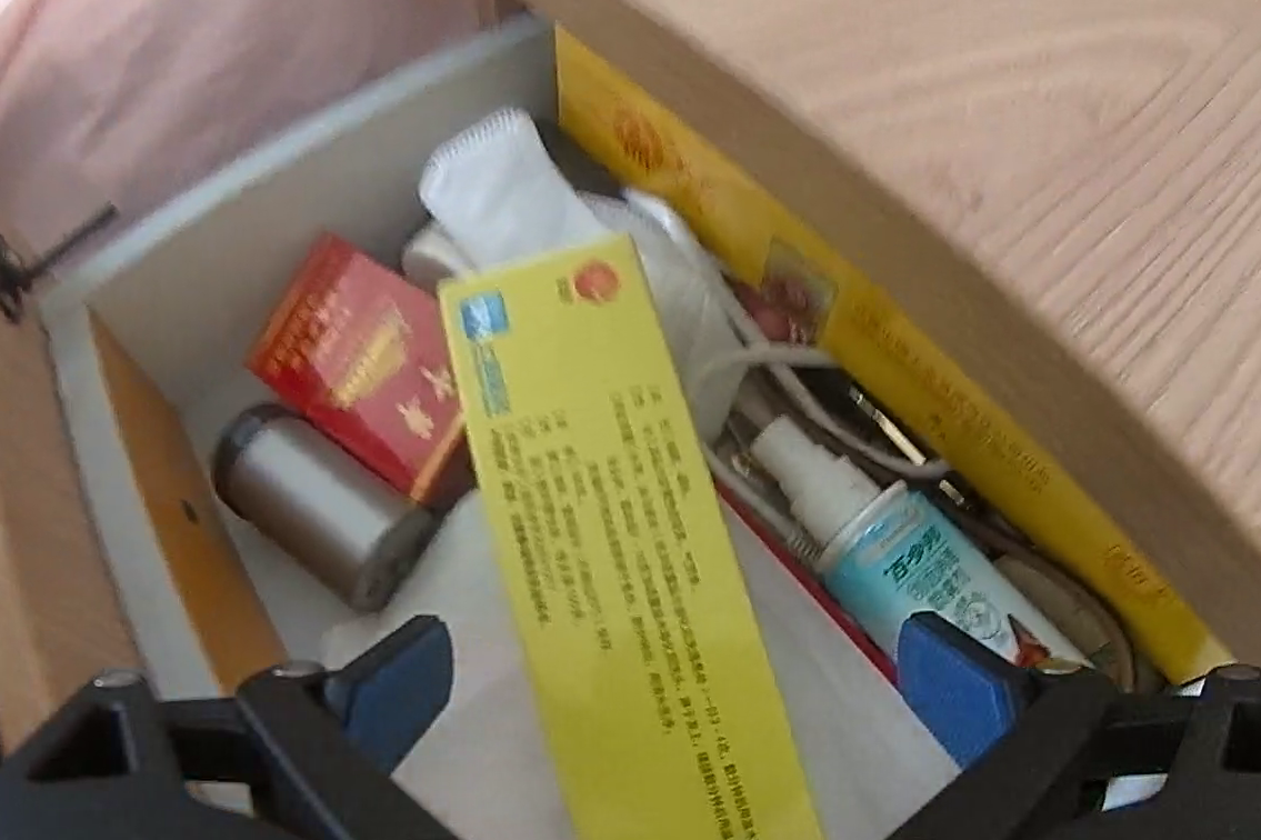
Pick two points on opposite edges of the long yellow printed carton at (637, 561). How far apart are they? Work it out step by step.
Physical size ≈ 5.1 cm
Opposite edges: (509, 599), (729, 534)
Size in the image = √((729 - 509)² + (599 - 534)²) = 229 px
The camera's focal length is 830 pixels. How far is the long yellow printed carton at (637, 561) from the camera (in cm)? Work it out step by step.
Depth = focal length · physical size / size in the image = 830 · 5.1 / 229 = 18.5 cm
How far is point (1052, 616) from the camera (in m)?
0.207
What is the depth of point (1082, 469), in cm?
12.5
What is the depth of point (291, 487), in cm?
21.7
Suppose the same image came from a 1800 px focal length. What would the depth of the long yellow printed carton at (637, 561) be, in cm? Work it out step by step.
Depth = focal length · physical size / size in the image = 1800 · 5.1 / 229 = 40.1 cm
